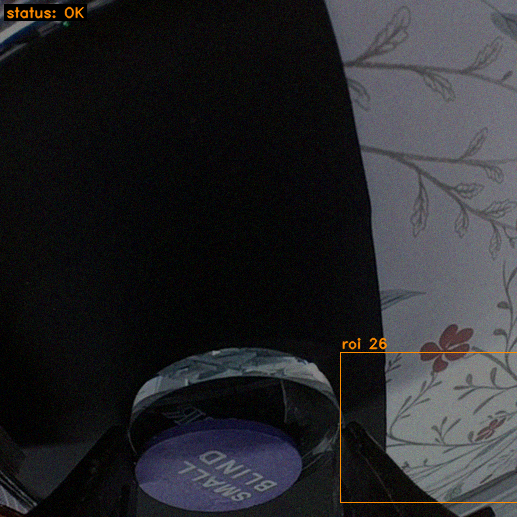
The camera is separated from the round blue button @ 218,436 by three inches.
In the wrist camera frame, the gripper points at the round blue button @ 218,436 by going up.
